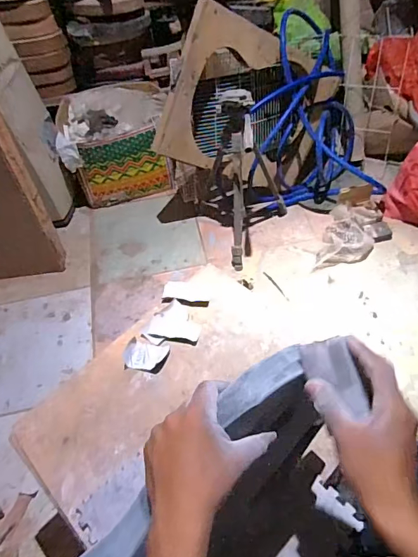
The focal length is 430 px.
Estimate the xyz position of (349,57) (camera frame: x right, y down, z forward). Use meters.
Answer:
(0.490, -0.770, 1.510)

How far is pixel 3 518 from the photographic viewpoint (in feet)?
3.325

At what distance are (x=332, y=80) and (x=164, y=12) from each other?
67.8 centimetres

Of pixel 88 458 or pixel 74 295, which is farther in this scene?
pixel 74 295

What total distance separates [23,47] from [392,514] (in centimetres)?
178.7

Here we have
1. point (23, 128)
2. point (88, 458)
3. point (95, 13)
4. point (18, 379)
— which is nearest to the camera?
point (88, 458)

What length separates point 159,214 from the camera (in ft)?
5.338

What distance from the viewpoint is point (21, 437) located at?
746 mm

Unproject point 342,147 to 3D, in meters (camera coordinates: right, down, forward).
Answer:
(0.512, -0.502, 1.653)

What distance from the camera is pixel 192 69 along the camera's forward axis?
4.088 ft

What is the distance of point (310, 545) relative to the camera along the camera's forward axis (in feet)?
3.019

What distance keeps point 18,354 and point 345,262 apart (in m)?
1.060

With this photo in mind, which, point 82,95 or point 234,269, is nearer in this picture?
point 234,269

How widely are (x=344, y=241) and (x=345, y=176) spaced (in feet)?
1.230

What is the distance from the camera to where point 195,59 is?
48.61 inches

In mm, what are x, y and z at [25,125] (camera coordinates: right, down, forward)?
(-591, -493, 1395)

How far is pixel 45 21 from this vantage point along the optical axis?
5.109 feet

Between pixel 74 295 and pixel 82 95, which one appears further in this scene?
pixel 82 95

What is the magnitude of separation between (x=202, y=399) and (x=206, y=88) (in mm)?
1169

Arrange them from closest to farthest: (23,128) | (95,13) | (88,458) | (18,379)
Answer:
(88,458) → (18,379) → (23,128) → (95,13)

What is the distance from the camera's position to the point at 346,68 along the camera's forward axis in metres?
1.530

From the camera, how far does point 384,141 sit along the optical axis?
1.595m

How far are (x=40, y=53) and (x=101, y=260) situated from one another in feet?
2.707
